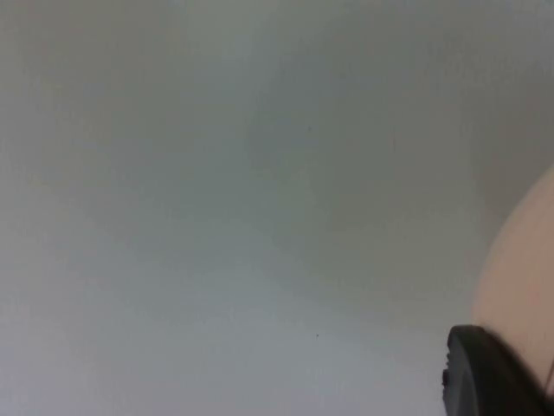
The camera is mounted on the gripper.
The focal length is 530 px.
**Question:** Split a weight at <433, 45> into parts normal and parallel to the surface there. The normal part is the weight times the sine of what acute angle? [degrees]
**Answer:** 90 degrees

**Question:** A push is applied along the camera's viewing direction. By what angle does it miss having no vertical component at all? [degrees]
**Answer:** 81 degrees

